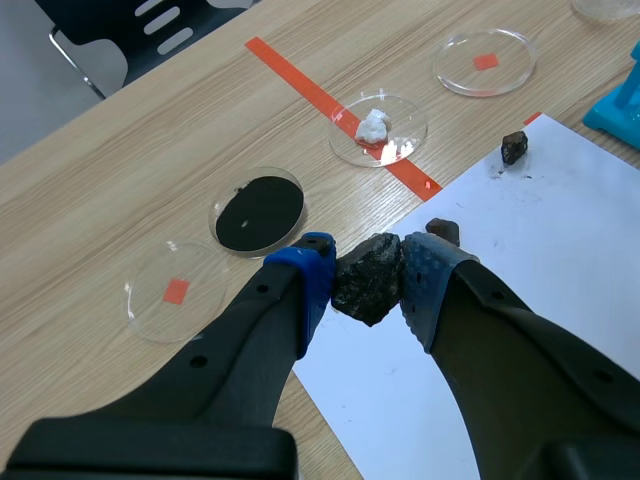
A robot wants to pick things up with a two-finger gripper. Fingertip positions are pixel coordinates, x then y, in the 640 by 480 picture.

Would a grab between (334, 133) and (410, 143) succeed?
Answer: Yes

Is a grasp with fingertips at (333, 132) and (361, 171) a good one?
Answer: No

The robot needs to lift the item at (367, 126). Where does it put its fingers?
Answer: [[353, 124], [399, 137]]

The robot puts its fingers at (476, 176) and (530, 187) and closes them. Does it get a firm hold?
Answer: No

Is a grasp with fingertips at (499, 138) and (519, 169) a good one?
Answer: Yes

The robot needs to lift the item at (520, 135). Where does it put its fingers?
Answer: [[486, 148], [538, 158]]

